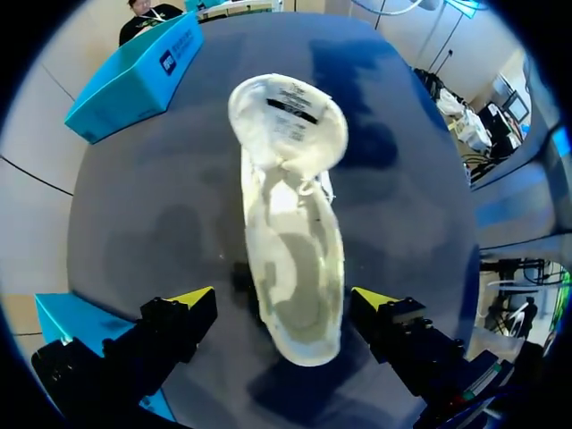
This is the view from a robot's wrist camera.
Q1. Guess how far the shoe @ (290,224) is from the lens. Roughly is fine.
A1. 23 centimetres

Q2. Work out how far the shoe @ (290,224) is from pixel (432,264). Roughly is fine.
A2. 24 centimetres

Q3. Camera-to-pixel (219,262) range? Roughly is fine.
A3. 23 centimetres

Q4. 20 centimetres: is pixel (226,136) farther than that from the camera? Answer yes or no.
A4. Yes

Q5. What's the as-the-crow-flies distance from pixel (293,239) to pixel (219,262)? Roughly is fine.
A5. 10 centimetres

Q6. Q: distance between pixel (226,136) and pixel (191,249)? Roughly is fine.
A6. 18 centimetres

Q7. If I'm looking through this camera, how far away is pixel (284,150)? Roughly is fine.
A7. 15 centimetres

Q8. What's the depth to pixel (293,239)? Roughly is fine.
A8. 23 centimetres

